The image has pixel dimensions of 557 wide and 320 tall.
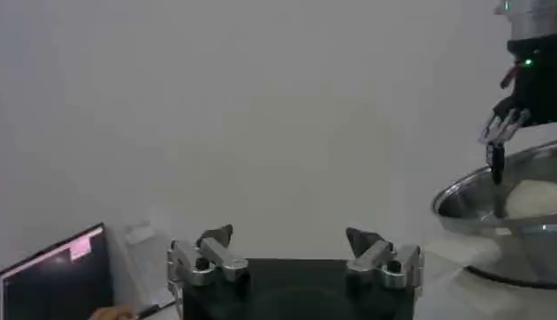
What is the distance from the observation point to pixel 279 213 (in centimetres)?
69.3

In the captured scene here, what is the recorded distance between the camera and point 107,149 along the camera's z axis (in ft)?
2.38

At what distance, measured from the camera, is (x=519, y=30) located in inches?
13.90

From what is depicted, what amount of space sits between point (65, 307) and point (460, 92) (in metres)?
1.09

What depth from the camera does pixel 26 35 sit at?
702 millimetres

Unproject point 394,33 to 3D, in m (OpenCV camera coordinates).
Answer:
(0.261, -0.285, 0.654)

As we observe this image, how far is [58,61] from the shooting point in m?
0.70

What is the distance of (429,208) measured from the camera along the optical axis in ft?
2.18

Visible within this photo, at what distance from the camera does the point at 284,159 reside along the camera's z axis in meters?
0.68

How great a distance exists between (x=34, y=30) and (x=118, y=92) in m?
0.25

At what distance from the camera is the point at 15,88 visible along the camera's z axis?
0.72 metres

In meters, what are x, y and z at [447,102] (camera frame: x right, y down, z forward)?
(0.381, -0.128, 0.656)

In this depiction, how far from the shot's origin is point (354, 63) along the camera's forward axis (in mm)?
652

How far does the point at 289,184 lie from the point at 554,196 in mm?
451

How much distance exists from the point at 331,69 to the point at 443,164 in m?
0.33

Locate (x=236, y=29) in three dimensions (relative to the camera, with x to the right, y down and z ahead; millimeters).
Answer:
(-95, -295, 657)

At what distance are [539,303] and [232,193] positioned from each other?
0.55 m

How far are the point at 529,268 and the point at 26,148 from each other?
1.02 meters
